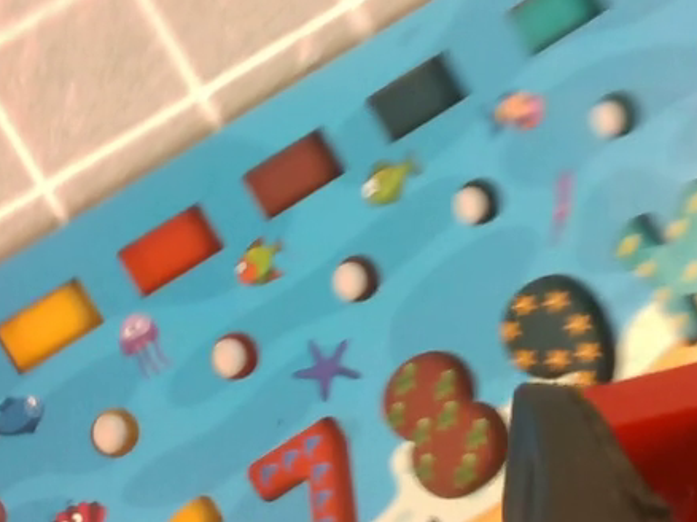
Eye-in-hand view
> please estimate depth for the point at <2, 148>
~0.248 metres.
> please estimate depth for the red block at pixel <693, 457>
~0.111 metres.
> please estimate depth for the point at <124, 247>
~0.245 metres.
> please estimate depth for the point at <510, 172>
~0.255 metres.
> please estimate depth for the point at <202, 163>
~0.246 metres.
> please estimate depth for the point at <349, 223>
~0.250 metres.
